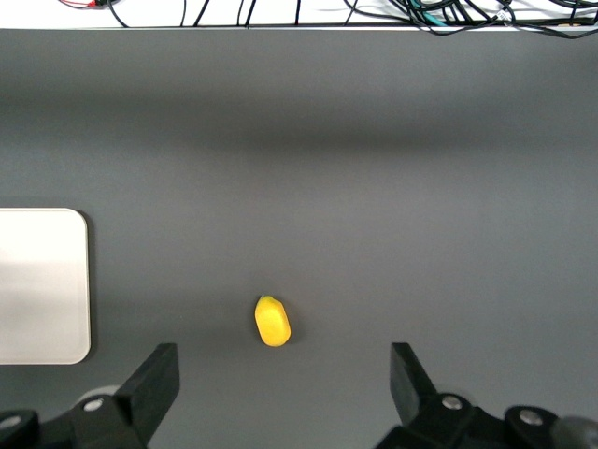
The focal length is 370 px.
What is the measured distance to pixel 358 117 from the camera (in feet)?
1.947

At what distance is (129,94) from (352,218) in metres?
0.409

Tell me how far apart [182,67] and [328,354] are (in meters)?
0.522

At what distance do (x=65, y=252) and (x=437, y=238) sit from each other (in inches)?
23.68

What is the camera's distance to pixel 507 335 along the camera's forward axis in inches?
24.09

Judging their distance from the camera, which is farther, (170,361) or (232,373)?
(232,373)

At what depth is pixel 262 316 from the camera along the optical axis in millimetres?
568

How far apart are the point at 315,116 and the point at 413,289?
322 millimetres

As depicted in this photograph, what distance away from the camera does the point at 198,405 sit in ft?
2.037

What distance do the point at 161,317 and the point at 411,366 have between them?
0.570 metres

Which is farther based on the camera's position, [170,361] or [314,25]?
[314,25]

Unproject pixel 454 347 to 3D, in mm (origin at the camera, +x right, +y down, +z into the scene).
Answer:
(246, 207, 613)

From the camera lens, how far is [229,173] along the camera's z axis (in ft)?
1.960

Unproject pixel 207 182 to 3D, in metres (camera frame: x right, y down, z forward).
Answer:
(-0.156, -0.063, 0.598)

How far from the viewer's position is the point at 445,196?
0.597 m

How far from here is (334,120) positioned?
594mm

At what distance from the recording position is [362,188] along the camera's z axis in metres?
0.597

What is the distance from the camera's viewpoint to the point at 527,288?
60.8cm

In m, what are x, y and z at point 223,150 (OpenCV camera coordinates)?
(-0.130, -0.115, 0.595)

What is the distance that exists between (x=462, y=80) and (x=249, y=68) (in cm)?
34.0

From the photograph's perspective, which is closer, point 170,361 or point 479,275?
point 170,361
